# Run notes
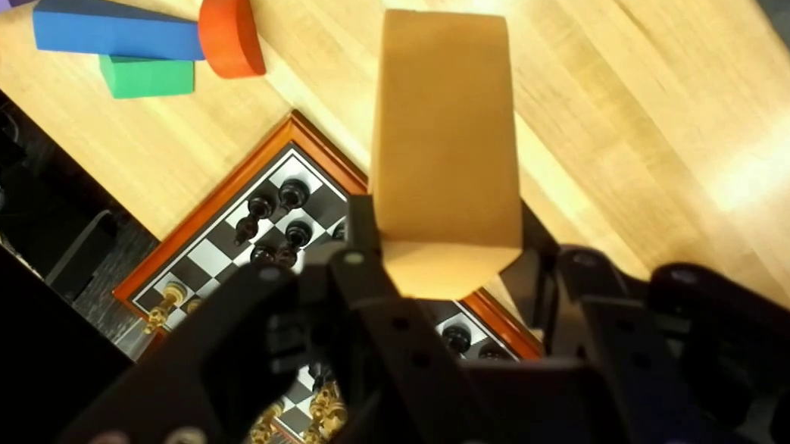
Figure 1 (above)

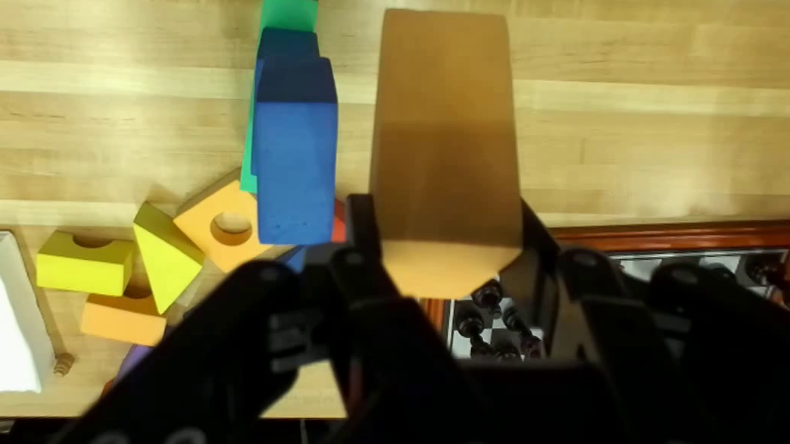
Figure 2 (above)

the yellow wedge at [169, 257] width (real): 48 millimetres
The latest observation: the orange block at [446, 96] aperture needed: 41 millimetres
